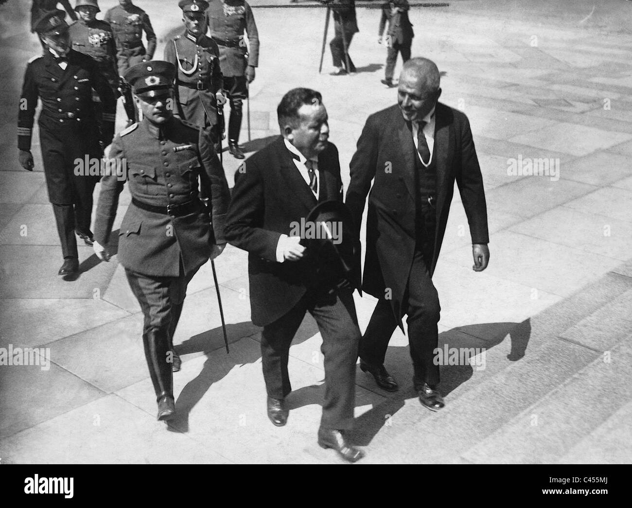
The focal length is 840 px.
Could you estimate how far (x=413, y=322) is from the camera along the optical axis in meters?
4.74

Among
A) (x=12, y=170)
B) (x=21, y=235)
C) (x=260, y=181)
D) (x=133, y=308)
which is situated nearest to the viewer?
(x=260, y=181)

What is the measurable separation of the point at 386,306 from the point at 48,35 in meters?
3.80

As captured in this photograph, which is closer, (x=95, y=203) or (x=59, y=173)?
(x=59, y=173)

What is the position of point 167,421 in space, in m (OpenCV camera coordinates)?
(-0.83, 0.94, 4.73)

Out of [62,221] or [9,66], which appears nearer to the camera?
[62,221]

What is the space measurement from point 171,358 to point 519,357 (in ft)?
7.10

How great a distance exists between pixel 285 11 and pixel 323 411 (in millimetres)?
18663

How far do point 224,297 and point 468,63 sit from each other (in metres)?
11.7

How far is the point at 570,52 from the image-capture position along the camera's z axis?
1814cm

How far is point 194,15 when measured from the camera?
8.76m

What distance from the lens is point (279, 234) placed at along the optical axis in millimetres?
4227

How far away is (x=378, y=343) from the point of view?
5035mm

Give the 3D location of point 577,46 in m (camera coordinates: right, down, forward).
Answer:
(5.83, -4.62, 18.77)

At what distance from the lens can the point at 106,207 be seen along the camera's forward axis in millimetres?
4816

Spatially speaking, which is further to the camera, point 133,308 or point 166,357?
point 133,308

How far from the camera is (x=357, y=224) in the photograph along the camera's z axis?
4574mm

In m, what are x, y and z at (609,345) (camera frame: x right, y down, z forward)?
(1.83, 0.57, 5.24)

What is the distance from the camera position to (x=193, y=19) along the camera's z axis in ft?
28.8

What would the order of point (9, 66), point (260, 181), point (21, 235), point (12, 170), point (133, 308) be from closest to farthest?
point (260, 181)
point (133, 308)
point (21, 235)
point (12, 170)
point (9, 66)

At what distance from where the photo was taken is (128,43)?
11156 millimetres

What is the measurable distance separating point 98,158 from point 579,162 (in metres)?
5.82

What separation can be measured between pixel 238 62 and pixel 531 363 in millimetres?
6449
